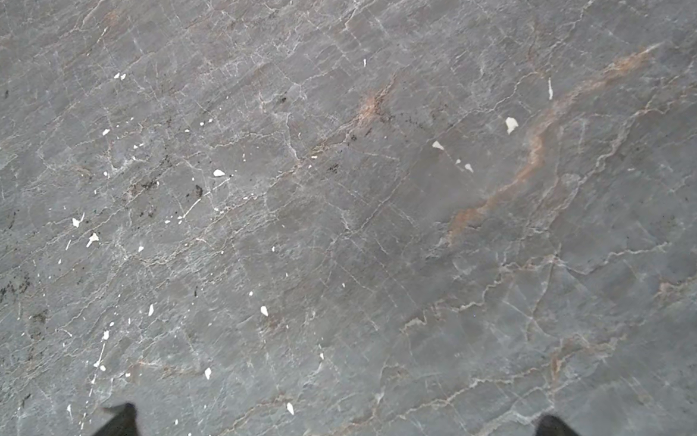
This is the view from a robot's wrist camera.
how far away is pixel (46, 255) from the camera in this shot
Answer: Pixel (46, 255) sits about 31.1cm away.
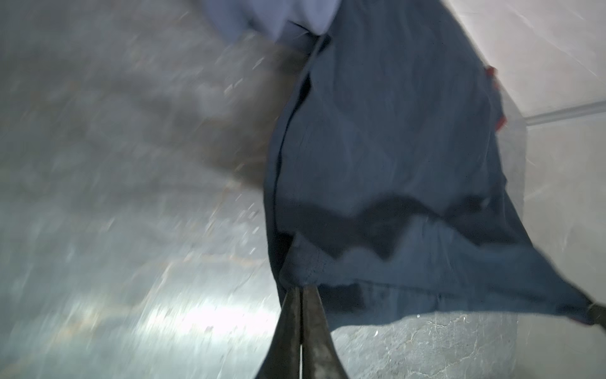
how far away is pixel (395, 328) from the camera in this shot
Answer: Pixel (395, 328) sits about 30.0cm away.
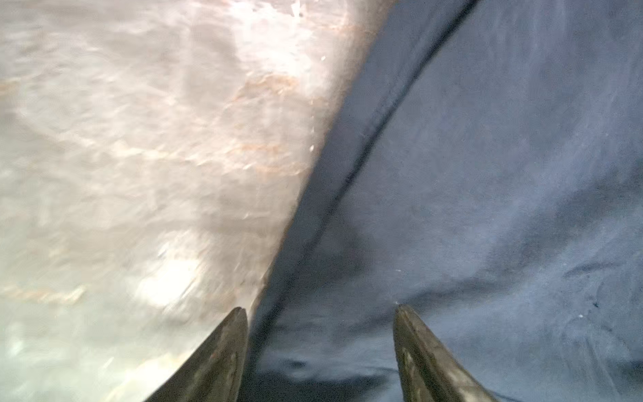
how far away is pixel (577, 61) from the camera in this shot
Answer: Pixel (577, 61) sits about 13.3cm away.
